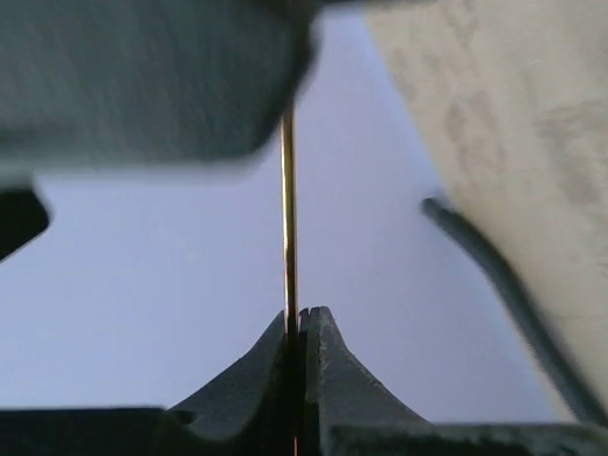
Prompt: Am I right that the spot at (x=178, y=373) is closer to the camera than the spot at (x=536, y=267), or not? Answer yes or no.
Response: No

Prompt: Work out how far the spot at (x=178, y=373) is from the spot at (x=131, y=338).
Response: 2.6 in

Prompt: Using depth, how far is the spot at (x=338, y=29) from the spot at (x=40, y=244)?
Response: 16.7 in

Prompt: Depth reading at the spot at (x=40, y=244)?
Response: 22.4 in

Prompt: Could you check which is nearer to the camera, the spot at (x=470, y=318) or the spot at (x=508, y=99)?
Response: The spot at (x=508, y=99)

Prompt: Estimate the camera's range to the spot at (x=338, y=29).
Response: 24.1 in

